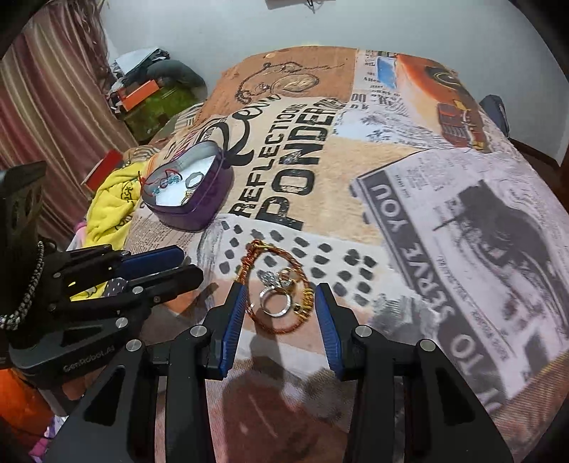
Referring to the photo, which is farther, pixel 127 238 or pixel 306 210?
pixel 127 238

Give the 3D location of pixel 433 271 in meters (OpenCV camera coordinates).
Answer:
(0.115, 0.026, 0.130)

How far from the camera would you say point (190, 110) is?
93.9 centimetres

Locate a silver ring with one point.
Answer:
(276,303)

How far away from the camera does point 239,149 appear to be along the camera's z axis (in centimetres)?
24.4

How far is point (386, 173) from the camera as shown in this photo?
0.559ft

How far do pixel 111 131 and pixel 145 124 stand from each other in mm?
365

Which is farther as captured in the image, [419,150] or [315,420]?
[419,150]

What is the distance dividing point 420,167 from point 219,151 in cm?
19.6

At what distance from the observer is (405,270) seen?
0.451 ft

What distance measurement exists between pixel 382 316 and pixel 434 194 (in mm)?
113

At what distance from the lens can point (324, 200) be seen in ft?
0.588

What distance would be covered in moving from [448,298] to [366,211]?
0.094 m

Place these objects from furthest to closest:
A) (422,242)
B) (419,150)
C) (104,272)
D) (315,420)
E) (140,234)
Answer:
(140,234) → (419,150) → (422,242) → (104,272) → (315,420)

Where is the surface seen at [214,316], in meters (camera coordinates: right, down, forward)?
(-0.027, 0.035, 0.088)

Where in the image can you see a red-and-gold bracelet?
[281, 285]

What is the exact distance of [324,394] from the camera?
0.104 meters

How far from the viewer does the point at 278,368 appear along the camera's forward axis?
0.390 feet

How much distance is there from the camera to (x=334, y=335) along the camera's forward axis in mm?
77
